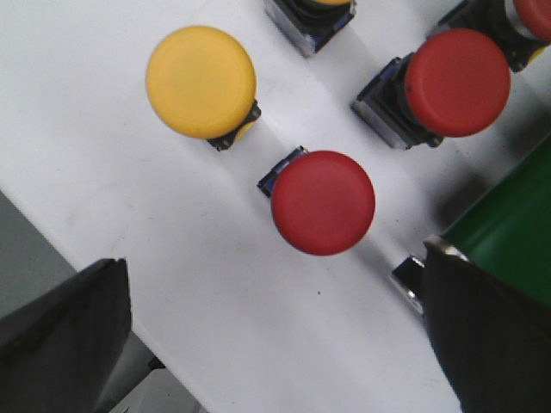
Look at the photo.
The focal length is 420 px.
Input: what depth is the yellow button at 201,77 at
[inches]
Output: Approximately 5.7 in.
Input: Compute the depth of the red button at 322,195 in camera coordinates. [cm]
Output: Looks like 15.1 cm.
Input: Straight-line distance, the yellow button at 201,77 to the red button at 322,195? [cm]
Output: approx 5.9 cm
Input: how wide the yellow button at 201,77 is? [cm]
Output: Somewhere near 3.7 cm.
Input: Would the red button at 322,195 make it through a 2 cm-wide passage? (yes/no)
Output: no
